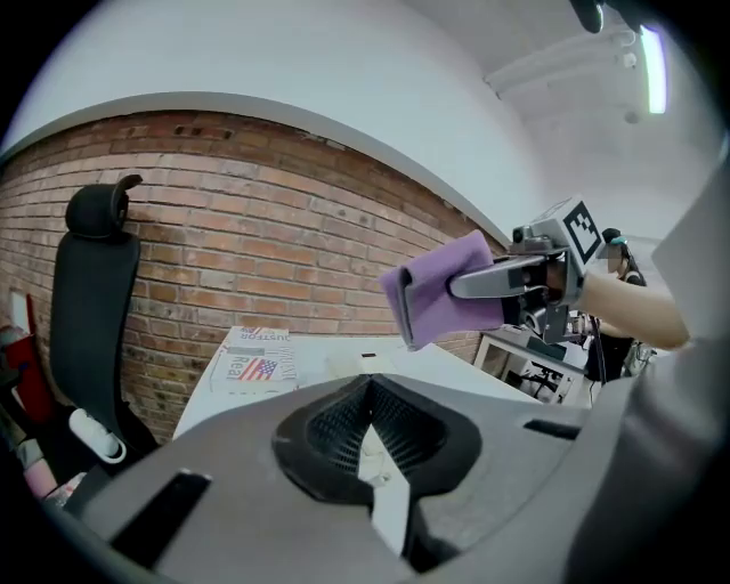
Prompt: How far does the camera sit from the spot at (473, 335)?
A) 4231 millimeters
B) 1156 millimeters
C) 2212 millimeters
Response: B)

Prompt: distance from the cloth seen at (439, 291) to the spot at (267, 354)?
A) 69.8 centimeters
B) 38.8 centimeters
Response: B)

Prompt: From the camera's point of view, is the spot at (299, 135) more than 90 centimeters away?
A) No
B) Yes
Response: A)

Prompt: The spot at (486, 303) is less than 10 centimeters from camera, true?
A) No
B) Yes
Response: A)

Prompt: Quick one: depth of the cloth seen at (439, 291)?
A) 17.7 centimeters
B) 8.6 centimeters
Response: A)

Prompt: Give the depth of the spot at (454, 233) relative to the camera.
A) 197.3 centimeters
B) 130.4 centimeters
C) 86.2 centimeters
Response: C)

